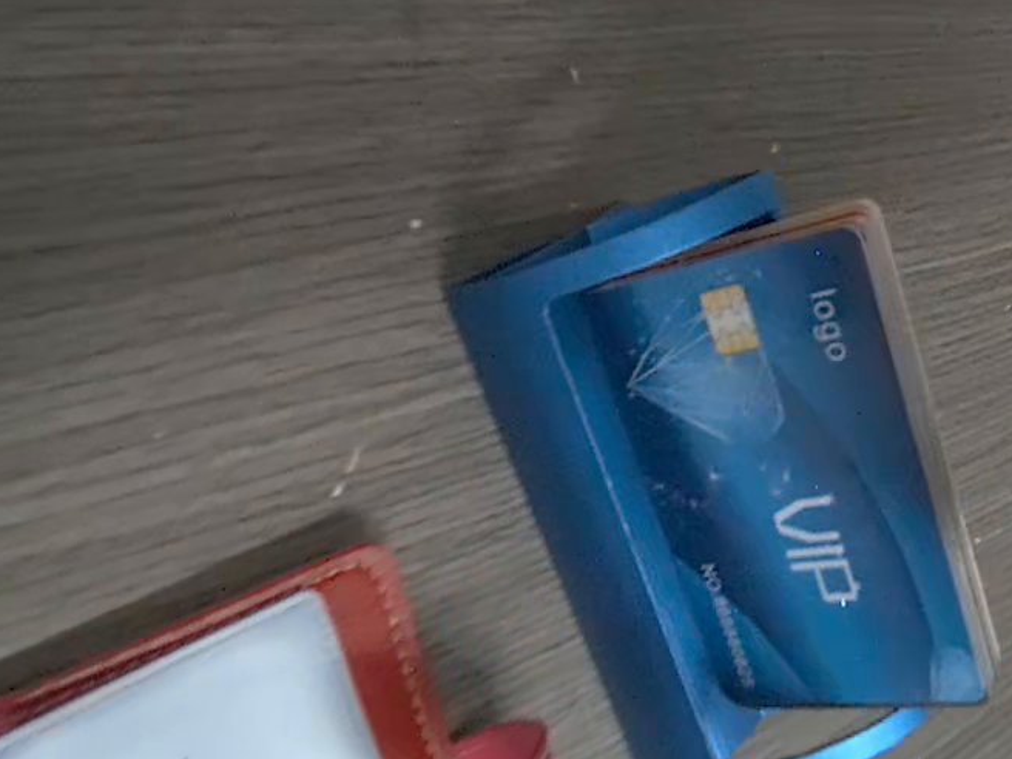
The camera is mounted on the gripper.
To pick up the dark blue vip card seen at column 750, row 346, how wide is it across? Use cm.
5.3 centimetres

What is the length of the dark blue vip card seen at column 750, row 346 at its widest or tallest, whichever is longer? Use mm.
86 millimetres

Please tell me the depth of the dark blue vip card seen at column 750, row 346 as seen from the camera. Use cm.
17.9 centimetres

